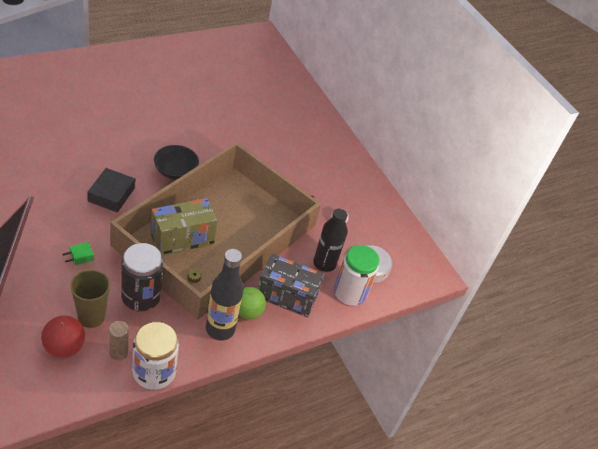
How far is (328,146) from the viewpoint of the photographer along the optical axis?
1.97m

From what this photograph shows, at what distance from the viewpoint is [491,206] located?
1.60 m

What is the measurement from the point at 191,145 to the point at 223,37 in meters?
0.46

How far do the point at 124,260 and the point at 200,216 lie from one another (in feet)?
0.73

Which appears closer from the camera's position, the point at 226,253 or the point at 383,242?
the point at 226,253

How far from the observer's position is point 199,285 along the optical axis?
1.61 metres

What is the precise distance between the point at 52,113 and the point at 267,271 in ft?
2.34

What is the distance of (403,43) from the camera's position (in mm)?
1739

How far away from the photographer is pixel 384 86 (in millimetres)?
1846

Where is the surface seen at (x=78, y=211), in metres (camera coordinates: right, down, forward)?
(-0.479, -0.027, 1.687)

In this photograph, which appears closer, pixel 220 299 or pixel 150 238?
pixel 220 299

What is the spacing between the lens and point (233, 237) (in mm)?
1712

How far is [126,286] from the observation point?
1495mm

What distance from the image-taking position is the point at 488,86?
152.3 centimetres

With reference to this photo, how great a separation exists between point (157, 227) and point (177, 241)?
0.178ft

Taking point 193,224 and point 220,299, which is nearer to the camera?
point 220,299

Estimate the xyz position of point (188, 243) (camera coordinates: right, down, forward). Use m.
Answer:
(-0.236, 0.041, 1.648)
